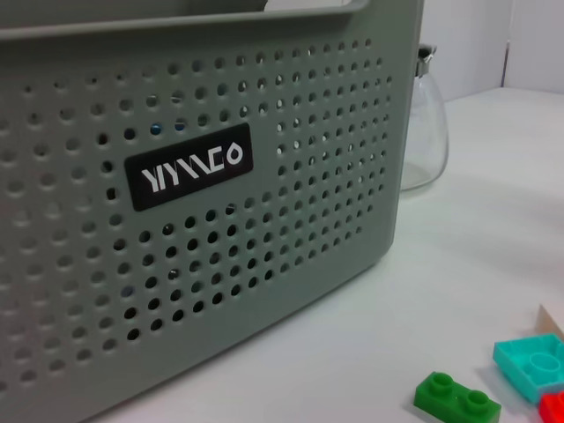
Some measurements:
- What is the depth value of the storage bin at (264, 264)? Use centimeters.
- It's 25.9 cm away.
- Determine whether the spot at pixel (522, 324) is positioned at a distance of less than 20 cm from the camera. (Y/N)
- N
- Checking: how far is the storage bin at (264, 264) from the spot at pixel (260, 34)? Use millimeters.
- Approximately 106 mm.
